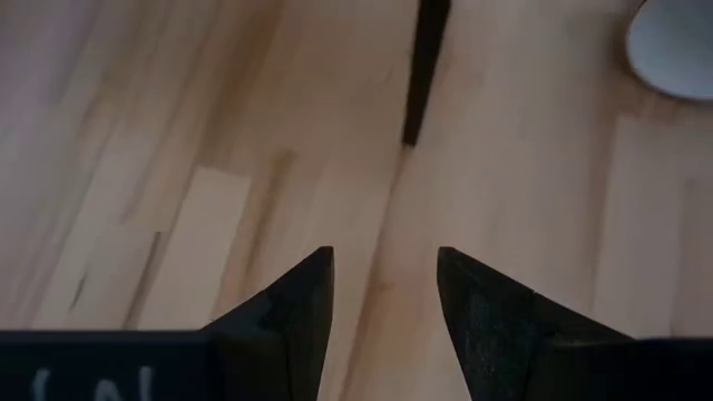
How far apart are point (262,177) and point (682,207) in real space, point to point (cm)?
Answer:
27.8 centimetres
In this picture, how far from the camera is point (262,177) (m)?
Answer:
0.247 metres
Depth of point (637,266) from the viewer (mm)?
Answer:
227 millimetres
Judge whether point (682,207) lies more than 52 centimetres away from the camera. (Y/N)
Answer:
N
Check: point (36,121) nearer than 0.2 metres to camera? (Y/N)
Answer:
N
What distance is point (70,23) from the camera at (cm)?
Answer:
27.7 centimetres
